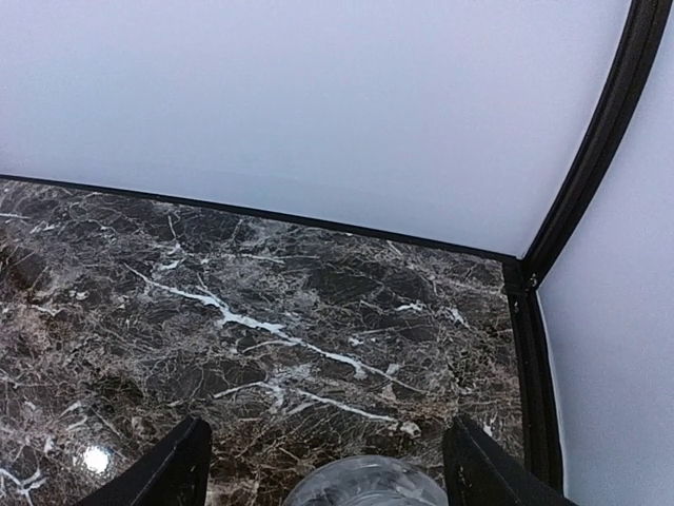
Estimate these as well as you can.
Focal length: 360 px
1. How far should the hand move laterally to line up with the bottle near 369,480? A rough figure will do.
Right 30 mm
2. From the wrist camera's point of view, how high or low is the bottle near 369,480 relative to the gripper's aim? A rough figure will do.
Down 159 mm
3. how far do the fingers have to go forward to get to the bottle near 369,480
A rough figure will do.
72 mm
